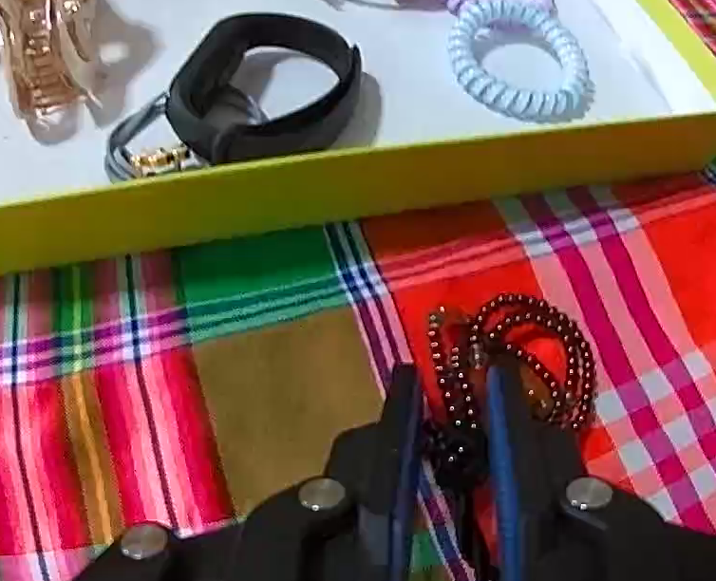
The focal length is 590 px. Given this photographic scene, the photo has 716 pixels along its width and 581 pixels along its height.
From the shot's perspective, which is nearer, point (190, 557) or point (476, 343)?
point (190, 557)

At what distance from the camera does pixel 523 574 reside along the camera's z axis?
7.1 centimetres

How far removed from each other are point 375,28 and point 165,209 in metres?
0.117

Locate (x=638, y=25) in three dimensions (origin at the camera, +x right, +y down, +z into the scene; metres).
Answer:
(0.113, -0.108, 0.201)

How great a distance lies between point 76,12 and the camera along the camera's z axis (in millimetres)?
184

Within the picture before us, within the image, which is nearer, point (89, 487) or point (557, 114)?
point (89, 487)

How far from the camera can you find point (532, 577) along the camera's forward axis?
2.75 inches

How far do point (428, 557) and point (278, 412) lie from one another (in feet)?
0.159

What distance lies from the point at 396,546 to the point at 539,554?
0.065 ft

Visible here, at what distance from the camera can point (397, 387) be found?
4.44 inches

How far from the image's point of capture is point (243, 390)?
5.46 inches

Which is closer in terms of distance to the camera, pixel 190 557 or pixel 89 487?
pixel 190 557

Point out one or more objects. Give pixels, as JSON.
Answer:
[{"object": "dark beaded bracelet", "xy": [518, 357]}]

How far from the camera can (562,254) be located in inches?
6.36

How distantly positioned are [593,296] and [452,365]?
49mm

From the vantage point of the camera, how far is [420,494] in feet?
0.426

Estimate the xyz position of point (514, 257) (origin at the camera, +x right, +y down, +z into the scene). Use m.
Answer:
(0.044, -0.009, 0.160)

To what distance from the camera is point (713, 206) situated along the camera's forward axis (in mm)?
174
